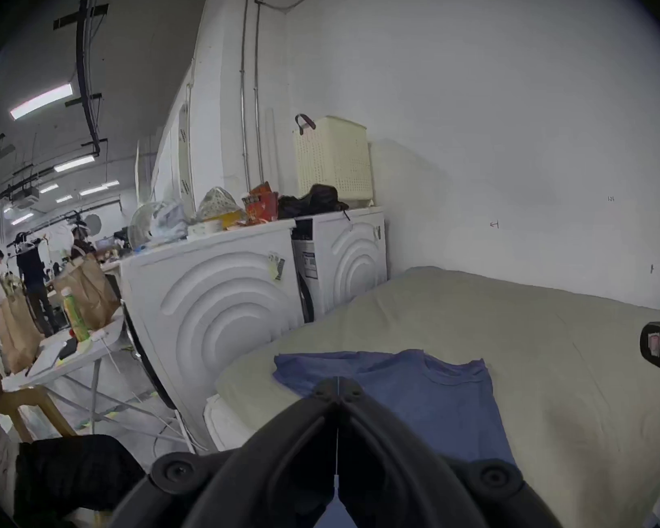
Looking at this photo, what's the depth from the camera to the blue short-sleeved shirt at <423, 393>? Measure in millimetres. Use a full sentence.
The camera is 384 mm from the blue short-sleeved shirt at <423, 393>.

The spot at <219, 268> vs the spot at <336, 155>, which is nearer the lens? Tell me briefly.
That would be the spot at <219, 268>.

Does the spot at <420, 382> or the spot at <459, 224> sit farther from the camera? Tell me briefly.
The more distant is the spot at <459, 224>.

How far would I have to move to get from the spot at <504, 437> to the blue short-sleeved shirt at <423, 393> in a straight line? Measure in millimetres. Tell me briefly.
It's about 188 mm.

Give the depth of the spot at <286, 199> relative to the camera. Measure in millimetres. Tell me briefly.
It's about 1058 mm away.

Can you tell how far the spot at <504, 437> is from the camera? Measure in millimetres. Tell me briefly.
That's 230 mm.

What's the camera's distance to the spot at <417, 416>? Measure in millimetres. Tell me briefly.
The spot at <417, 416> sits about 333 mm away.

